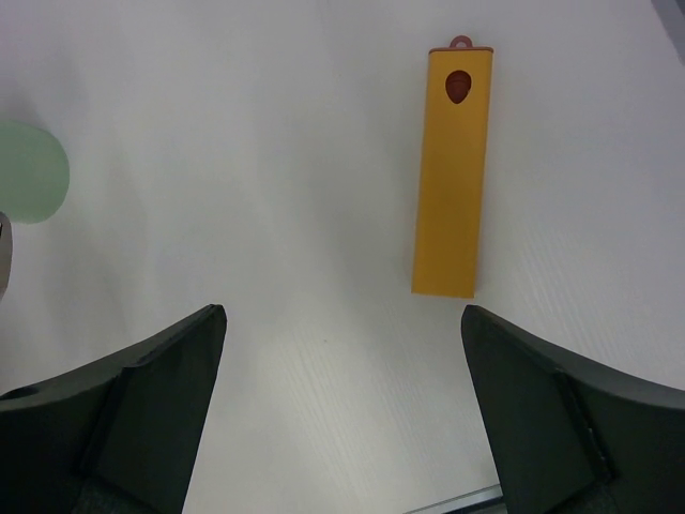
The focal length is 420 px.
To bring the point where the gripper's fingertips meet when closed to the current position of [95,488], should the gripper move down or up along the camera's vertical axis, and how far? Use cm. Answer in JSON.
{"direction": "down", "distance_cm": 2.1}

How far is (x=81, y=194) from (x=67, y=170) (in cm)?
3.0

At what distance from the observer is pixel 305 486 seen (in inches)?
15.56

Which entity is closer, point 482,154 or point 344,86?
point 482,154

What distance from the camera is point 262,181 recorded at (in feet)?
1.31

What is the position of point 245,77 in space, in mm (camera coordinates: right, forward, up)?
(-97, 401, 177)

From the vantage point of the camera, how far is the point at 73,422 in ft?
0.22

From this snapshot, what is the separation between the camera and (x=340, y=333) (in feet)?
1.26

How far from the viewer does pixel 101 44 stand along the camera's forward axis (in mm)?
435

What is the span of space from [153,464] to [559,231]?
13.37 inches

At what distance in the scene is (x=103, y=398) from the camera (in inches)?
3.02

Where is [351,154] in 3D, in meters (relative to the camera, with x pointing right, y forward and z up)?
(0.004, 0.380, 0.097)

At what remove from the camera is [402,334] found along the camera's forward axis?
1.225ft

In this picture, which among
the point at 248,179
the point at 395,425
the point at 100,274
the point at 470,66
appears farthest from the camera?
the point at 100,274

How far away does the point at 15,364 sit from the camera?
0.47m

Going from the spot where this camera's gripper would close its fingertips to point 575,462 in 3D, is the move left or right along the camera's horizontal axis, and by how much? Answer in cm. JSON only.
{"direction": "right", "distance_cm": 4.4}

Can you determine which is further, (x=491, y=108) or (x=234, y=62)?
(x=234, y=62)

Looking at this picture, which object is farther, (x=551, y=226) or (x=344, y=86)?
(x=344, y=86)

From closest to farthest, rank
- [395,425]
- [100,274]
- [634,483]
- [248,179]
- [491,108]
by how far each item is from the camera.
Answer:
[634,483], [491,108], [395,425], [248,179], [100,274]

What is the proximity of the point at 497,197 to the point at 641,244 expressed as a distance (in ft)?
0.39

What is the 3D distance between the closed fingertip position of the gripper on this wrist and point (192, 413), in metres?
0.06

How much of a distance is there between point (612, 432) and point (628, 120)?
35.2 centimetres

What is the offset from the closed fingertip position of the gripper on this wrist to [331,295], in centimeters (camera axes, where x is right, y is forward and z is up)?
(-1.3, 23.8, -1.1)

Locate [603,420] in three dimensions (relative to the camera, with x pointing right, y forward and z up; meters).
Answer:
(0.042, 0.068, -0.026)

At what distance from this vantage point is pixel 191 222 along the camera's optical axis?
416mm

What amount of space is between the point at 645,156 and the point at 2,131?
562mm

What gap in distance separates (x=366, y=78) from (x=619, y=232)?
9.84 inches
